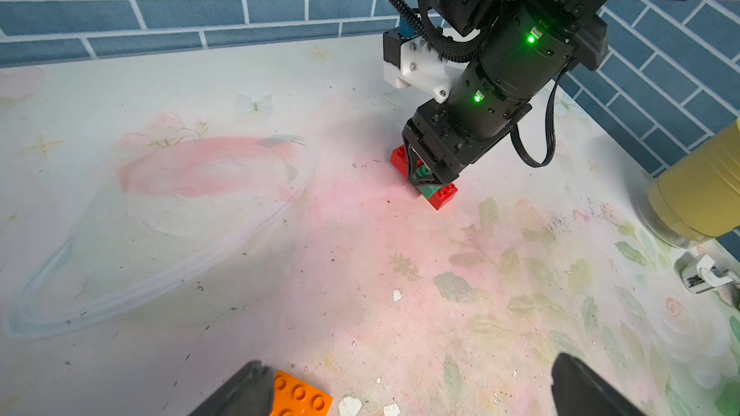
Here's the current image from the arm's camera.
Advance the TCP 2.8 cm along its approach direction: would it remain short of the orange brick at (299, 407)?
yep
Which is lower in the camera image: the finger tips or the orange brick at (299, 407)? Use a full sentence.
The orange brick at (299, 407) is lower in the camera image.
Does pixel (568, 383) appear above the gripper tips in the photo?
Nope.
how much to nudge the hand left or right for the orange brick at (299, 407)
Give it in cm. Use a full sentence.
Relative to the jaws, the side-to-side position of the orange brick at (299, 407) is 8.2 cm to the left.
